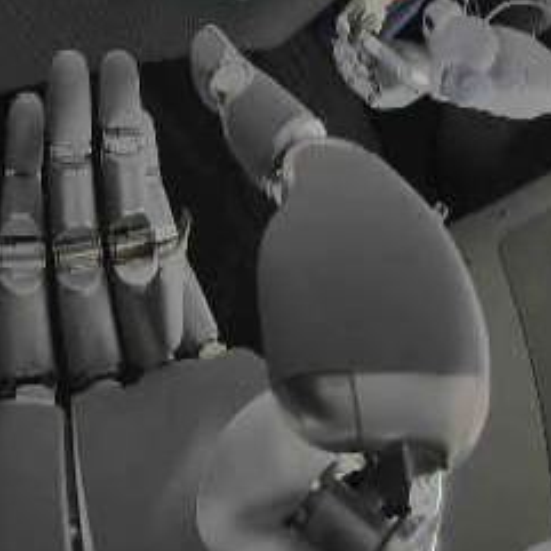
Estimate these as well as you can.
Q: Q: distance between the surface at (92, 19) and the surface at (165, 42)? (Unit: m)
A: 0.145
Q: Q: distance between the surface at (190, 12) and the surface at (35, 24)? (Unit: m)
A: 0.203
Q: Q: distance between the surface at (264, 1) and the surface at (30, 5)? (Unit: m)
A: 0.373
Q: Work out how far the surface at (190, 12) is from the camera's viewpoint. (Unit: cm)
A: 29.9
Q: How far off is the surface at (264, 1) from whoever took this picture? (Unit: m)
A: 0.399
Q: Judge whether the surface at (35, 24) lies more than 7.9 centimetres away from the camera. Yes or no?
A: Yes.
